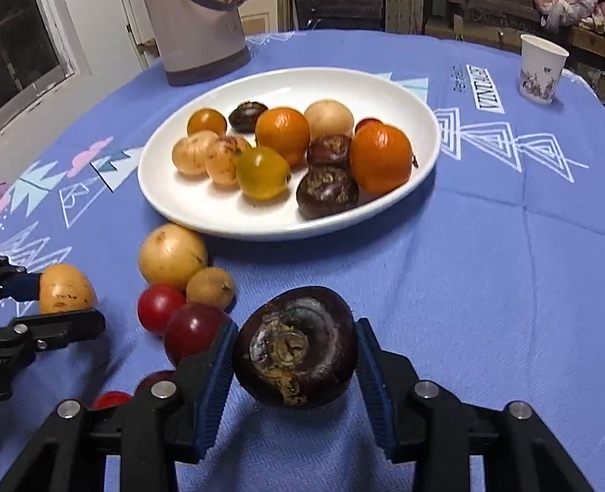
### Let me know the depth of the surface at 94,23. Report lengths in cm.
~96.8 centimetres.

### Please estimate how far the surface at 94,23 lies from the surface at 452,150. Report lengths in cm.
~155.9 centimetres.

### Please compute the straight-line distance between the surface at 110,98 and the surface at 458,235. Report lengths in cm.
~62.6 centimetres.

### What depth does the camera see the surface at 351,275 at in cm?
~19.6 centimetres.

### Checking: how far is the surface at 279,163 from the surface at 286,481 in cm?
~19.2 centimetres.

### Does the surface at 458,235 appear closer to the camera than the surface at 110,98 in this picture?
Yes.

